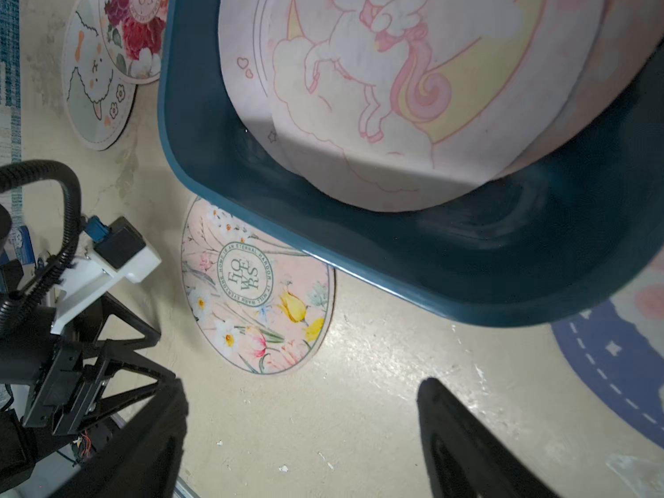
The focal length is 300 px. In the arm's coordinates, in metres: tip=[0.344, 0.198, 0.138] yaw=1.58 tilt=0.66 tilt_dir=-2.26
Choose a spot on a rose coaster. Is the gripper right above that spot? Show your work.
Rose coaster: at (133, 27)
Where the gripper would land: (398, 300)
Error right in the picture ≈ -0.284 m
Error up in the picture ≈ 0.241 m
Picture right, in the arm's axes = (cos(yaw), sin(yaw)) = (cos(1.58), sin(1.58)) = (-0.009, 1.000)
Picture up, in the arm's axes = (-sin(yaw), cos(yaw)) = (-1.000, -0.009)
Move = error right × picture right + error up × picture up = -0.284 × (-0.009, 1.000) + 0.241 × (-1.000, -0.009) = (-0.238, -0.286) m
New position = tip + move = (0.344, 0.198) + (-0.238, -0.286) = (0.106, -0.088) m
Distance to move = √((-0.238)² + (-0.286)²) = 0.372 m
Lined up (within 0.02 m)? 0.372 ≥ 0.02, so no
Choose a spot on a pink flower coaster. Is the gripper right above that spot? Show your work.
Pink flower coaster: at (255, 288)
Where the gripper would land: (398, 300)
Error right in the picture ≈ -0.127 m
Error up in the picture ≈ -0.009 m (measured in the arm's xy plane; from this camera angle, the point appears above the landing spot)
Picture right, in the arm's axes = (cos(yaw), sin(yaw)) = (cos(1.58), sin(1.58)) = (-0.009, 1.000)
Picture up, in the arm's axes = (-sin(yaw), cos(yaw)) = (-1.000, -0.009)
Move = error right × picture right + error up × picture up = -0.127 × (-0.009, 1.000) + (-0.009) × (-1.000, -0.009) = (0.010, -0.127) m
New position = tip + move = (0.344, 0.198) + (0.010, -0.127) = (0.354, 0.071) m
Distance to move = √(0.010² + (-0.127)²) = 0.127 m
Lined up (within 0.02 m)? 0.127 ≥ 0.02, so no
